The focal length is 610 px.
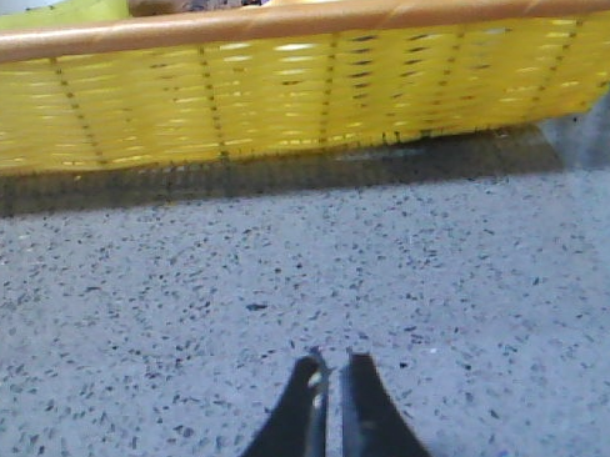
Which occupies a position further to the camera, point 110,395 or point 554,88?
point 554,88

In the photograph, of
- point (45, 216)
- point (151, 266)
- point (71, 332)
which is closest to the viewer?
point (71, 332)

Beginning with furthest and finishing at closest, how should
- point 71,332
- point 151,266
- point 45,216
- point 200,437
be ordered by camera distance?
1. point 45,216
2. point 151,266
3. point 71,332
4. point 200,437

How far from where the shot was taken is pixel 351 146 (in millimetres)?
251

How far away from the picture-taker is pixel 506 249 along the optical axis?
0.209m

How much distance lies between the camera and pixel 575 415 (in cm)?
15.6

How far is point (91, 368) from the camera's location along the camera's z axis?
17.7 cm

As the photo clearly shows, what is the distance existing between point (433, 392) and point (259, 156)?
137 mm

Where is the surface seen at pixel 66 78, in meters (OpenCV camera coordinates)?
(-0.075, -0.048, 0.198)

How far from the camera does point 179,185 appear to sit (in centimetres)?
25.1

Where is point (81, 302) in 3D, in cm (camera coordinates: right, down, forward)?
(-7.1, 2.4, 19.9)

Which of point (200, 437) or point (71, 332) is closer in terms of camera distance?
point (200, 437)

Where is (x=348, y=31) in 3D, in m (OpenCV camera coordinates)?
(0.013, -0.061, 0.190)

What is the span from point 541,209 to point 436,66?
2.63 inches

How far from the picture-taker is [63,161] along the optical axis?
0.792 feet

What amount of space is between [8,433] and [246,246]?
9.2 centimetres

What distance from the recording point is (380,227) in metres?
0.222

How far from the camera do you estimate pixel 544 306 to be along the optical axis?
187 millimetres

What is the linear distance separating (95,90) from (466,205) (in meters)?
0.137

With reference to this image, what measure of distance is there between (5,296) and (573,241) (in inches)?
7.51

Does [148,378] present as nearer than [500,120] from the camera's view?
Yes

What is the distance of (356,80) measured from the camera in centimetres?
21.2

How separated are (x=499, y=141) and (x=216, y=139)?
12.3 cm
